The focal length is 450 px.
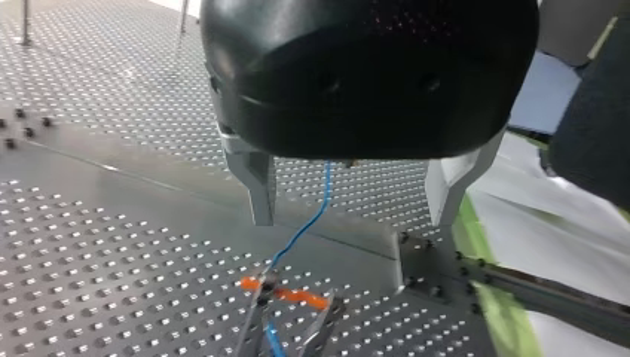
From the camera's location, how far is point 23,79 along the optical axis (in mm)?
570

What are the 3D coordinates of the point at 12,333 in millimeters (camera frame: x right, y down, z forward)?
(-197, 91, 289)

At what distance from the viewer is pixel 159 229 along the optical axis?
0.42 m

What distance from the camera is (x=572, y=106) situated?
38.04 inches

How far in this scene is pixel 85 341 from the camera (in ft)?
0.99

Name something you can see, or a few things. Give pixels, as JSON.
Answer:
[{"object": "orange-tabbed fork clip", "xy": [297, 295]}]

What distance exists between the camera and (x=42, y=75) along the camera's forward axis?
1.947ft

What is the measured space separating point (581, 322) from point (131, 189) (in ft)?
1.67

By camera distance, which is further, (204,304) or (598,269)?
(598,269)

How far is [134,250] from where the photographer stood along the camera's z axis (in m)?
0.38

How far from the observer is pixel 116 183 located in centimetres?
45.3

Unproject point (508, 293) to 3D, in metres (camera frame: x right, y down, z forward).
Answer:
(0.215, 0.115, 0.515)

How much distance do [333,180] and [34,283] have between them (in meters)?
0.37

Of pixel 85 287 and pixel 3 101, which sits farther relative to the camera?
pixel 3 101

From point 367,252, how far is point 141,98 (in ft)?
1.25

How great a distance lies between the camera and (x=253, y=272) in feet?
1.34

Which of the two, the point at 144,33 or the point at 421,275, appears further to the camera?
the point at 144,33

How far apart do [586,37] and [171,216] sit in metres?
1.43
